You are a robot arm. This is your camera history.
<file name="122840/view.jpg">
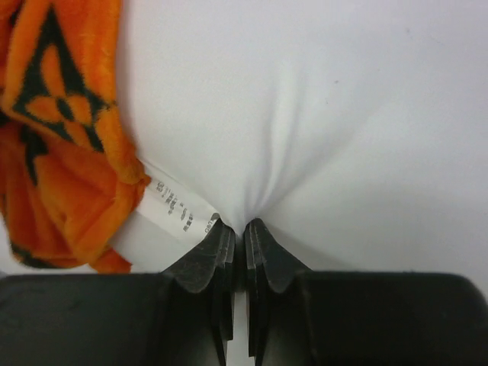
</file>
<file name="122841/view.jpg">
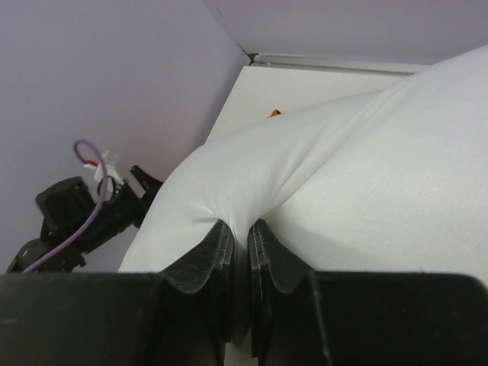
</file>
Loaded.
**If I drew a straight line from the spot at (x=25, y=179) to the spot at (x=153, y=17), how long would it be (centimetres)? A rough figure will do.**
46 cm

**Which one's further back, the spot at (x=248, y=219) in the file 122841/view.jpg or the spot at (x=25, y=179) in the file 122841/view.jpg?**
The spot at (x=25, y=179) in the file 122841/view.jpg

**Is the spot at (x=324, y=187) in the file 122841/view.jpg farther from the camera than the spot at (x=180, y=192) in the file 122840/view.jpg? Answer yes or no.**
No

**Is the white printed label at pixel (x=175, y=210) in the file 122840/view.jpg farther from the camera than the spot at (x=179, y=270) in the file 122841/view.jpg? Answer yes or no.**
Yes

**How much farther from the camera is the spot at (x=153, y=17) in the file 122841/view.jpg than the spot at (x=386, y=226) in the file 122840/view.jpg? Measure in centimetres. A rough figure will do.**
55 cm

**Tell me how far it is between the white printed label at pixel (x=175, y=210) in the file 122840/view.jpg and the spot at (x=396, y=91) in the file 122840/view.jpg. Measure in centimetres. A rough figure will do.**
14 cm

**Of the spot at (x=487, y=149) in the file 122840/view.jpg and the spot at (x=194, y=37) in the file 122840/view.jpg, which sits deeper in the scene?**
The spot at (x=194, y=37) in the file 122840/view.jpg

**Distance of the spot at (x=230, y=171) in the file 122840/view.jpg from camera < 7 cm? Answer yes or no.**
No

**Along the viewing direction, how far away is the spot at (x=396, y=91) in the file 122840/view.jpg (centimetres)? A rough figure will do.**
14 cm

